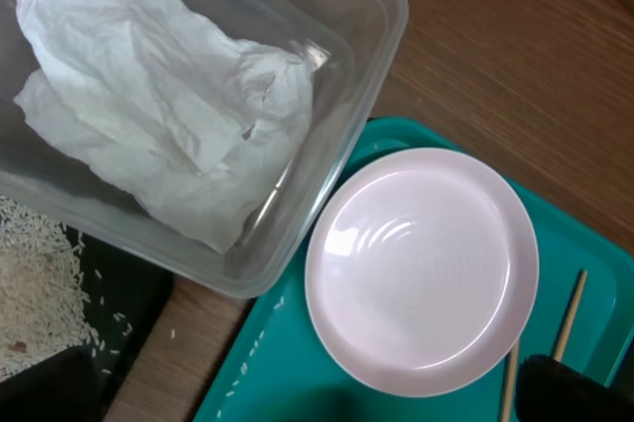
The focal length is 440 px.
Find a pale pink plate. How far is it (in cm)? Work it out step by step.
Pixel: (423, 268)
Edge pixels: (421, 149), (421, 395)
Apparent size = 395 - 149 = 246 px
Physical size: about 19.2 cm
Distance = focal length * physical size / apparent size = 440 * 19.2 / 246 = 34.3 cm
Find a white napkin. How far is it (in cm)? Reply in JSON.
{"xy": [170, 102], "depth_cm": 24.9}
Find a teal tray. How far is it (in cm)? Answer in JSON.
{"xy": [282, 398], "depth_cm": 33.3}
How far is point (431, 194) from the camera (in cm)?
34.0
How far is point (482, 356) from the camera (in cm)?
35.5
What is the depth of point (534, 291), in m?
0.353
